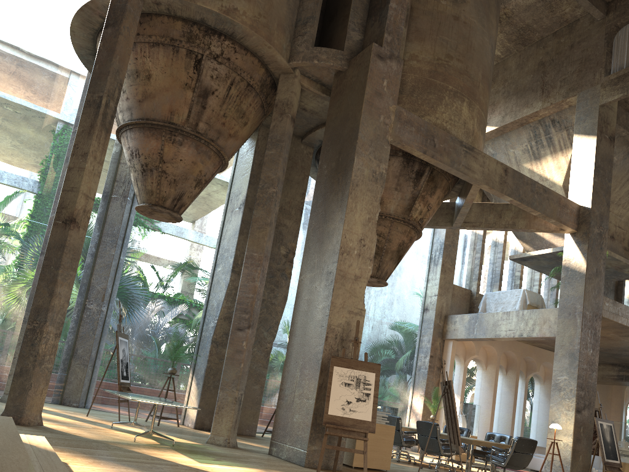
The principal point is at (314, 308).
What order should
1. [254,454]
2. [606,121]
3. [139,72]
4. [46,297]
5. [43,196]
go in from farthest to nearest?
[43,196] > [606,121] > [139,72] > [254,454] > [46,297]

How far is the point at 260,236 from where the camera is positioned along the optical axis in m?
8.83

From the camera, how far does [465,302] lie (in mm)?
16628

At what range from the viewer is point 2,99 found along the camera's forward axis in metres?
40.2

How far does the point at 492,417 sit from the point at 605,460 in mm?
5509

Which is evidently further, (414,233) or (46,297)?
(414,233)

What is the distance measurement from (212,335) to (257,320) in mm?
2287

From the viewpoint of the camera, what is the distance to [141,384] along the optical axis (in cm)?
3944

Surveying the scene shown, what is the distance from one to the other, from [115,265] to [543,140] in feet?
38.2

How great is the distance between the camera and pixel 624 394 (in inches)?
793

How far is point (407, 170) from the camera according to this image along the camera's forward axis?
10.9m

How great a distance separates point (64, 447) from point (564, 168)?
46.2 feet

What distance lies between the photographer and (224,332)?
35.6 feet

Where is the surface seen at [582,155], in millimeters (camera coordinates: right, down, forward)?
(6347, -3634, 12809)

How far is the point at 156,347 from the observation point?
3854 cm

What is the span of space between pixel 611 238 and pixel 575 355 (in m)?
6.09

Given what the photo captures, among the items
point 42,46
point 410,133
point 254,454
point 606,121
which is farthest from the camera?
point 42,46

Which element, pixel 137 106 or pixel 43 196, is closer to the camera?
pixel 137 106

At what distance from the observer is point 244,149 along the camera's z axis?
38.6 feet

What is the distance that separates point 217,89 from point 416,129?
12.0ft

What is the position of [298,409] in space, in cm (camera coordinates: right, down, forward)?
(-23, 144, 778)

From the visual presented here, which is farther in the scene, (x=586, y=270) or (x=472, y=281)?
(x=472, y=281)

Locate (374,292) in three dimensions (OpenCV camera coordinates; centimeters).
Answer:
(652, -183, 5877)
